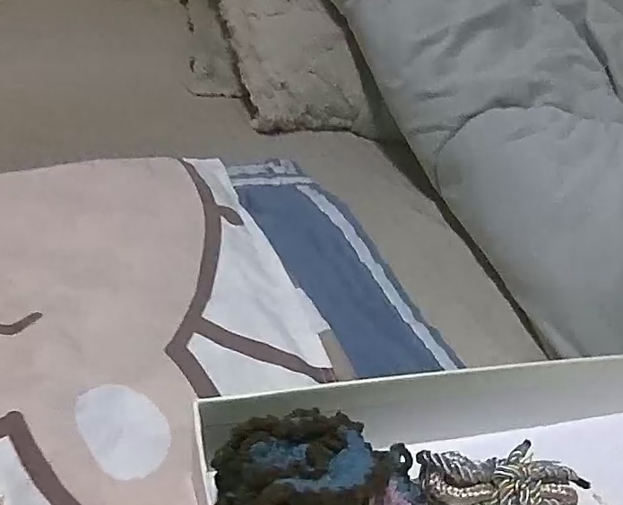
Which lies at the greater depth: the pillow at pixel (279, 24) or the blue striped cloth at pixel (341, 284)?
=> That's the pillow.
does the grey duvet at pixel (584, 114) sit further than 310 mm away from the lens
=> Yes
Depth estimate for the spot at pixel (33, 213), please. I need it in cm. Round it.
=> Roughly 45 cm from the viewpoint.
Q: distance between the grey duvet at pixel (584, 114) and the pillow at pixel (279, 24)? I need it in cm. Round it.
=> Looks like 33 cm.
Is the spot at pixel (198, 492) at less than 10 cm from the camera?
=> No
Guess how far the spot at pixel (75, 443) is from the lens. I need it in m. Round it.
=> Looks like 0.31 m.
